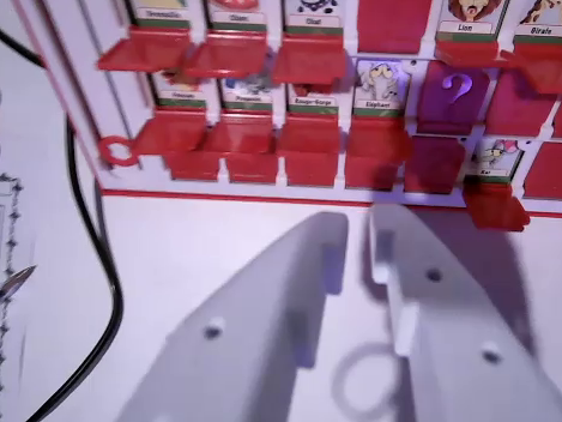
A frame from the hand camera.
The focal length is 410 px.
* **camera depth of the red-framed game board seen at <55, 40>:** 7.0 inches
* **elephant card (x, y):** <379, 85>
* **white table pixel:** <211, 242>
